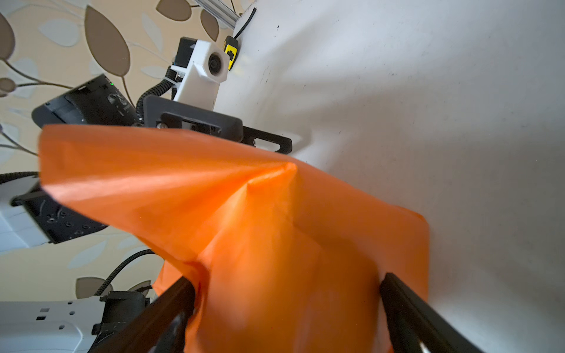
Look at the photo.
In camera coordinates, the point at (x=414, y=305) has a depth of 7.4 centimetres.
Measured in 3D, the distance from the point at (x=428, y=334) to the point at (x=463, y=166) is 11.2 centimetres.
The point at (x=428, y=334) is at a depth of 6.6 centimetres.
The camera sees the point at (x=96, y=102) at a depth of 20.3 centimetres.
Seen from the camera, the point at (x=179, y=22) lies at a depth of 62.0 centimetres.
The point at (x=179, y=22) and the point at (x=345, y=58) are 64.5 centimetres apart.
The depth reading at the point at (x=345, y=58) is 23.3 centimetres.
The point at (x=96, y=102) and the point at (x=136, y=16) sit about 54.3 centimetres from each other.
